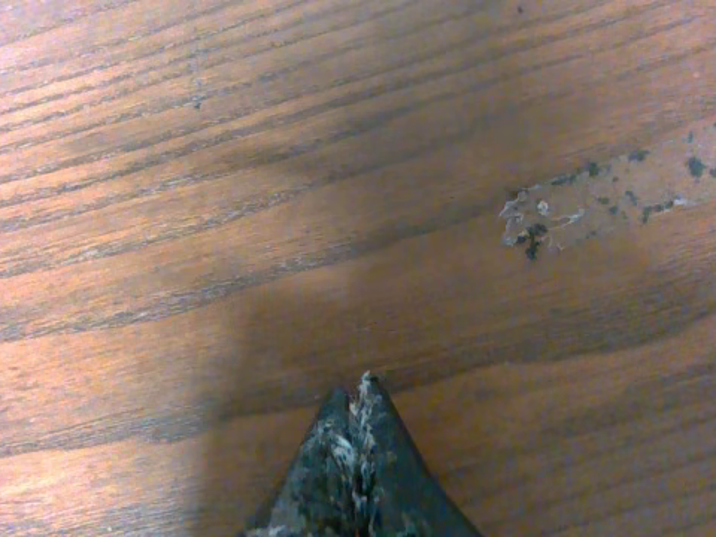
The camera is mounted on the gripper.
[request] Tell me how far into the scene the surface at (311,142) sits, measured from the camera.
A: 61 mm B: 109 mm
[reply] B
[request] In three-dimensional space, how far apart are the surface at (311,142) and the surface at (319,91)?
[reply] 13 mm.
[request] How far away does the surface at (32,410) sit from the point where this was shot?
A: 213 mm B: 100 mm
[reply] B
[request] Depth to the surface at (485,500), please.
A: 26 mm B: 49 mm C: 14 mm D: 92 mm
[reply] D
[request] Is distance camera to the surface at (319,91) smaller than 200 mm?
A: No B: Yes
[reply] B
